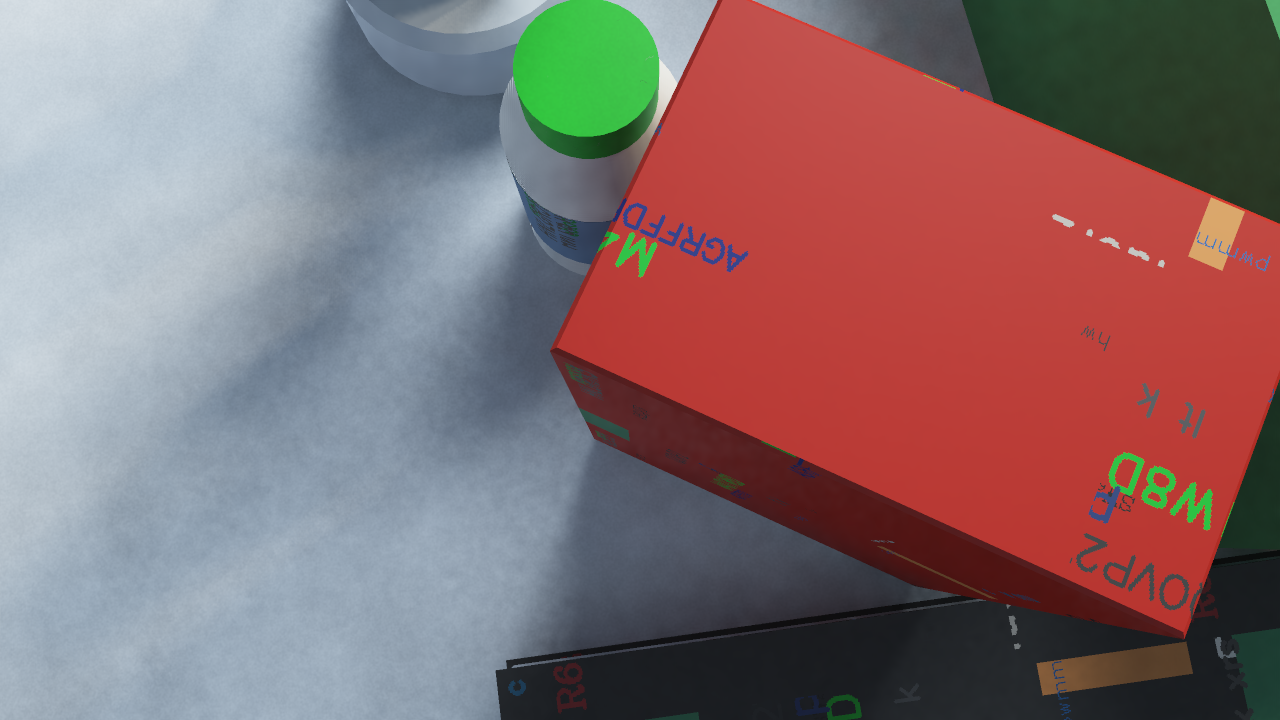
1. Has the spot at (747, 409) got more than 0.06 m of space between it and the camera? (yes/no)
yes
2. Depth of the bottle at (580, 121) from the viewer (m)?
approx. 0.215 m
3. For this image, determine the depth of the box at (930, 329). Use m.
approx. 0.153 m
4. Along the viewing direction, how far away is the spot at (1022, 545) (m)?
approx. 0.148 m
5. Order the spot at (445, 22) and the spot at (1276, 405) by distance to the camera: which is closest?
the spot at (1276, 405)
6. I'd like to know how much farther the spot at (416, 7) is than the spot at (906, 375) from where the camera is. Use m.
approx. 0.130 m
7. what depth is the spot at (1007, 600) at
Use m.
approx. 0.209 m
